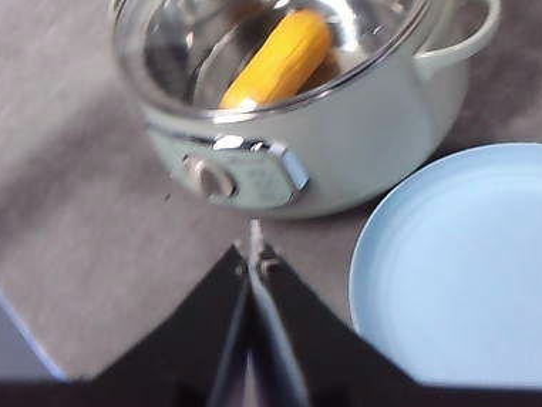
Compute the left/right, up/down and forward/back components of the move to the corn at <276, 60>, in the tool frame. Right: 1.9 centimeters, then down: 4.6 centimeters, then forward: 34.1 centimeters.
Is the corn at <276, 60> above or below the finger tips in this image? Above.
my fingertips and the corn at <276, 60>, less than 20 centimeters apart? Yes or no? No.
